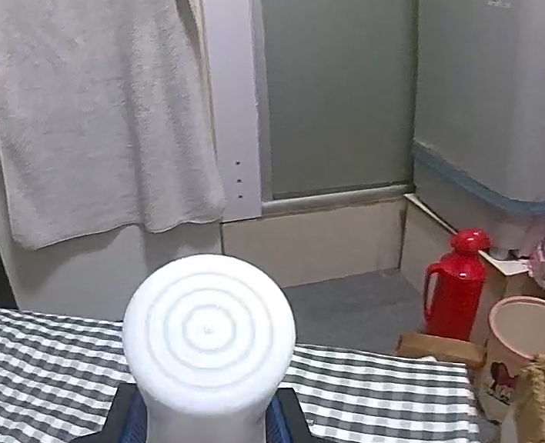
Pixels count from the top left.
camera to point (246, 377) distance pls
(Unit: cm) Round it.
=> Approximately 10 cm.
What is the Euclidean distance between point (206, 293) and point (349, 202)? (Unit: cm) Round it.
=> That's roughly 133 cm.
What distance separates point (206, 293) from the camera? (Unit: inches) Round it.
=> 4 in, roughly.
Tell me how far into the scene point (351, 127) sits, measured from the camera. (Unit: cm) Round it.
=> Maybe 134 cm.
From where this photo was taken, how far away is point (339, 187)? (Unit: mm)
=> Somewhere near 1412 mm.
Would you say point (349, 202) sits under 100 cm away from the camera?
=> No.
